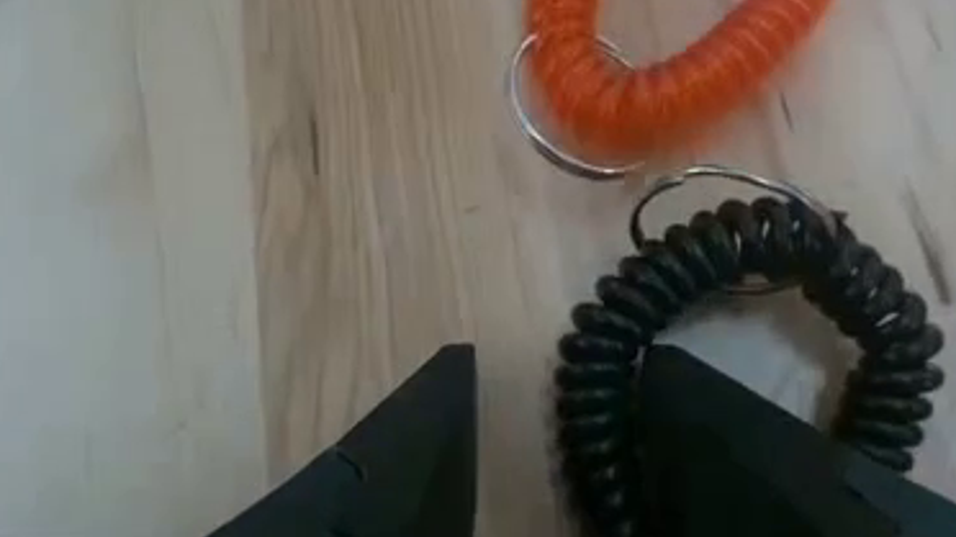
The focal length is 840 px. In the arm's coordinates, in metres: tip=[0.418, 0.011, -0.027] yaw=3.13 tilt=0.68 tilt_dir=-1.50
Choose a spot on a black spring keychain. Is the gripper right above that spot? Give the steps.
Black spring keychain: pixel (779, 240)
Where the gripper would land: (565, 374)
Gap right in the image ≈ 0.023 m
Gap up in the image ≈ 0.011 m
Image right, in the arm's axes = (cos(yaw), sin(yaw)) = (cos(3.13), sin(3.13)) = (-1.000, 0.012)
Image up, in the arm's axes = (-sin(yaw), cos(yaw)) = (-0.012, -1.000)
Move = gap right × image right + gap up × image up = 0.023 × (-1.000, 0.012) + 0.011 × (-0.012, -1.000) = (-0.023, -0.011) m
Target = tip + move = (0.418, 0.011) + (-0.023, -0.011) = (0.395, 0.000) m
Distance to move = √((-0.023)² + (-0.011)²) = 0.025 m
Lined up (within 0.02 m)? 0.025 ≥ 0.02, so no
